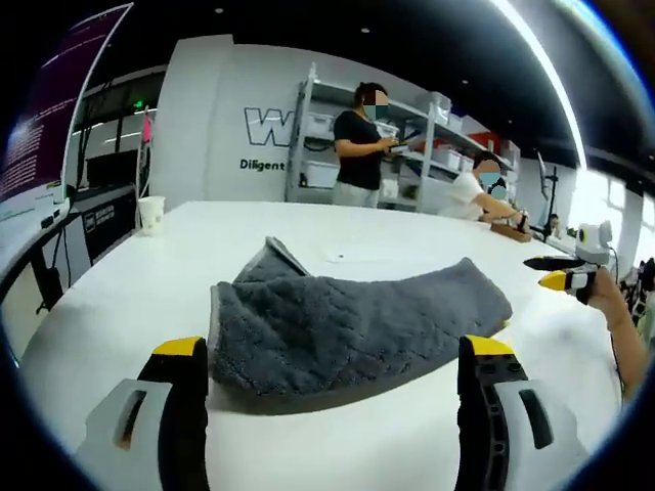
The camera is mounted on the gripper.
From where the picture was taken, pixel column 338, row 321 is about 156 mm away.
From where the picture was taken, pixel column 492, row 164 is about 1207 mm away.
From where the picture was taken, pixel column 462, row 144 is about 2765 mm away.
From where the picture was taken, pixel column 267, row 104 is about 2076 mm away.
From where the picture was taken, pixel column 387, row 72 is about 2352 mm away.
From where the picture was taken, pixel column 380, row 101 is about 1279 mm away.
